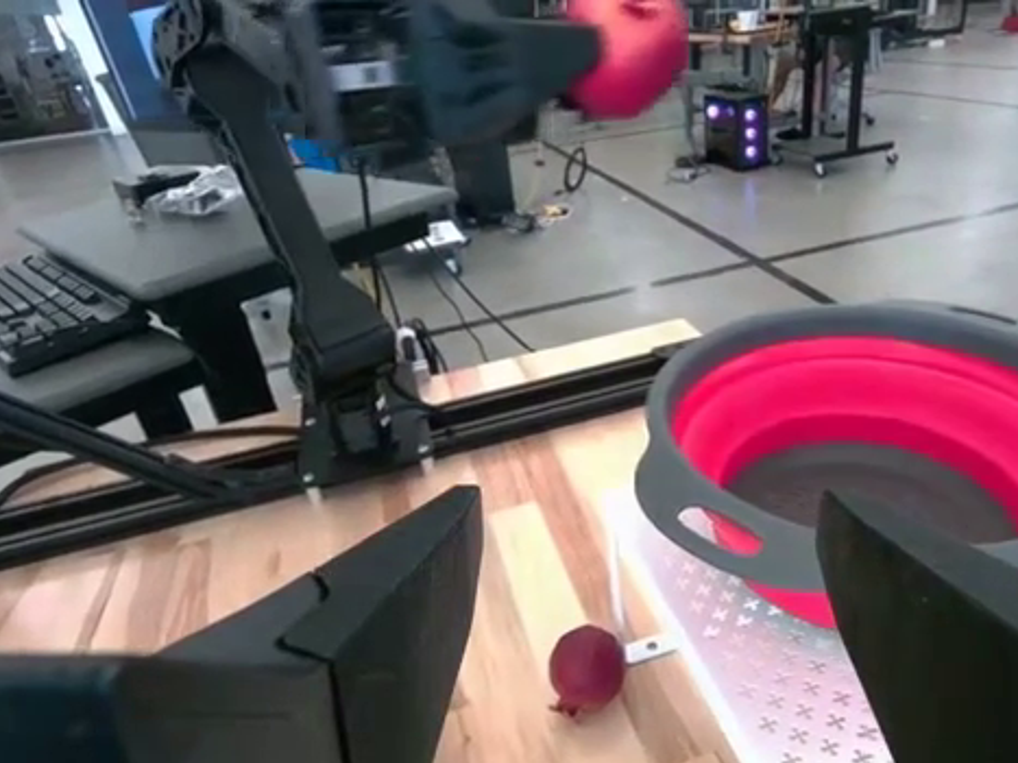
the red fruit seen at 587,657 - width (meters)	0.05
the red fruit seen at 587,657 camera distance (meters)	0.42
